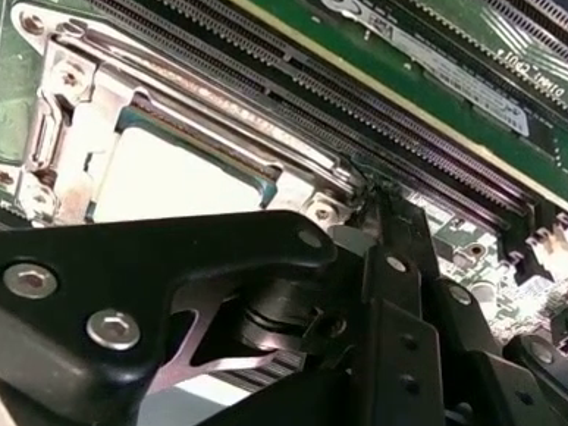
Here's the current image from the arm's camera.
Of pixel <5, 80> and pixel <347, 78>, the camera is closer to pixel <347, 78>.
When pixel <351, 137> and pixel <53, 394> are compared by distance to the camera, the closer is pixel <53, 394>.
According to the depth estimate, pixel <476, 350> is 10cm from the camera.
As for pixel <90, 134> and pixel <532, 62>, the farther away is pixel <90, 134>.
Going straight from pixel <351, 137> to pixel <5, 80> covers 9cm.
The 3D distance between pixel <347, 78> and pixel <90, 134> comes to 7cm.
